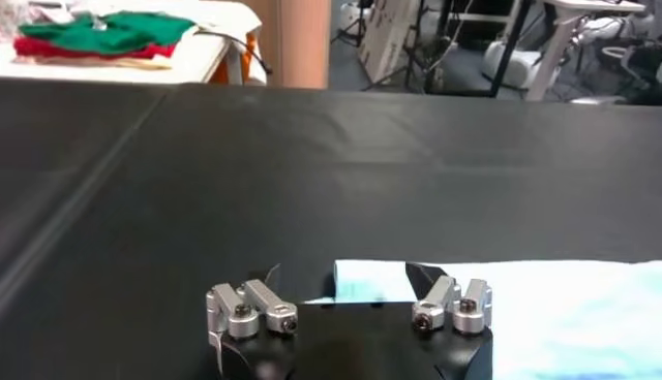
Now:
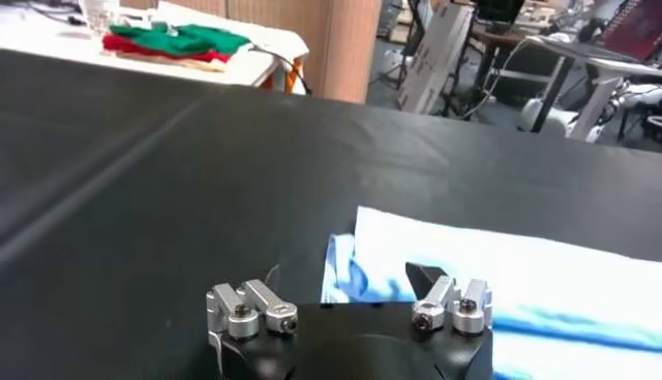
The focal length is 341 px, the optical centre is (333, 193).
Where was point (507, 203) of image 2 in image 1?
[489, 187]
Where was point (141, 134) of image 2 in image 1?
[90, 160]
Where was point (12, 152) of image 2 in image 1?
out of view
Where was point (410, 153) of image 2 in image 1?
[384, 142]
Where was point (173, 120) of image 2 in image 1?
[124, 137]
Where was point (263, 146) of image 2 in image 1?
[229, 155]
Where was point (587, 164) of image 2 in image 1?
[558, 130]
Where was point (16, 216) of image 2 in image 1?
out of view
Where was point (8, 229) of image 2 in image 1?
out of view
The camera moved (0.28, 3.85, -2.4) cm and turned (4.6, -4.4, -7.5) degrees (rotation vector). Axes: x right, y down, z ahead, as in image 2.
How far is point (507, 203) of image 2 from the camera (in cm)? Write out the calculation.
In image 1: (489, 187)
Lens distortion: small
With the camera's turn undone = (489, 187) rotated by (-4.6, 4.4, 7.5) degrees = (520, 238)
Shift in y = 238 - 203 = 35 px
Pixels from centre = 238 - 193 = 45 px
Depth = (focal length * move down - pixels from centre * move ahead) / shift = (341 * 3.85 - 45 * (-2.4)) / 35 = (1312.85 - (-108)) / 35 = 1420.85 / 35 = 40.6 cm
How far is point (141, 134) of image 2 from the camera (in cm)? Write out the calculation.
In image 1: (90, 160)
Lens distortion: small
With the camera's turn undone = (90, 160) rotated by (-4.6, 4.4, 7.5) degrees = (133, 160)
Shift in y = 160 - 134 = 26 px
Pixels from centre = 160 - 193 = -33 px
Depth = (focal length * move down - pixels from centre * move ahead) / shift = (341 * 3.85 - (-33) * (-2.4)) / 26 = (1312.85 - 79.2) / 26 = 1233.65 / 26 = 47.4 cm
